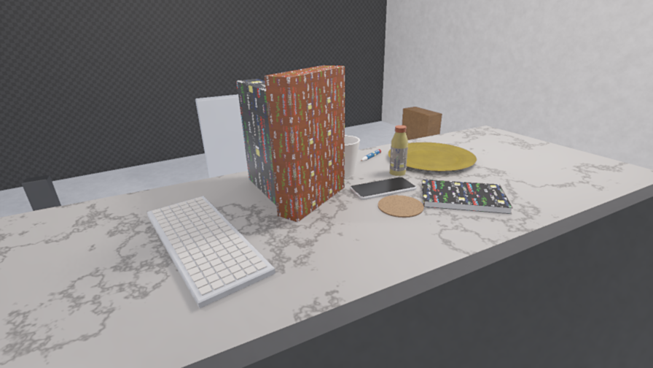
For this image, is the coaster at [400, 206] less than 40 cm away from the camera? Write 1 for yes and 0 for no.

0

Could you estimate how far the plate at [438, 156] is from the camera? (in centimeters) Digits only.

108.4

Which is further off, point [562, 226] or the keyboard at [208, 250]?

keyboard at [208, 250]

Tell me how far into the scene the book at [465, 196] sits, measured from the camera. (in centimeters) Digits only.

80.0

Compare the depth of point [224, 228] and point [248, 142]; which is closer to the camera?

point [224, 228]

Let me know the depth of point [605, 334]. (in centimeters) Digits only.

59.0

